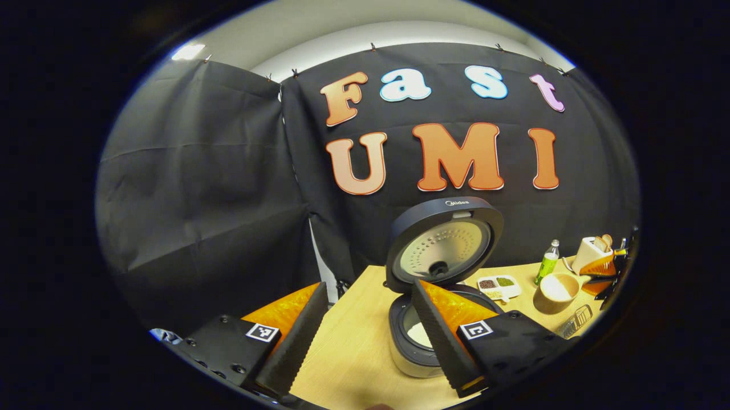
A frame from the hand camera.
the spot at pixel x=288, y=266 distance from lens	0.842 m
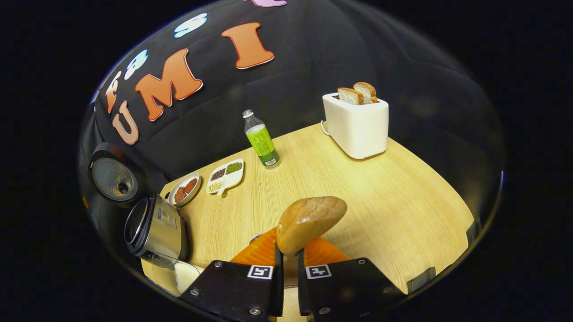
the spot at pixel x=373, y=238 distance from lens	0.180 m
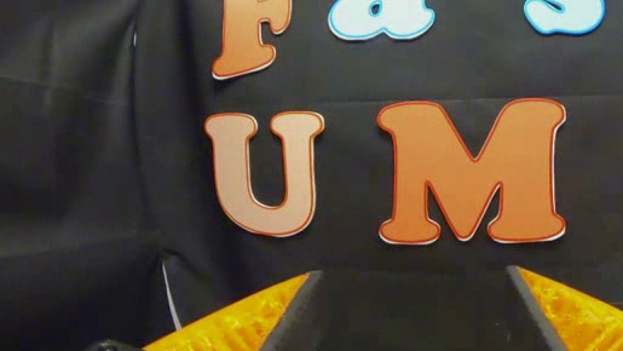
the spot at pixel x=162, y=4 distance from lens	0.967 m
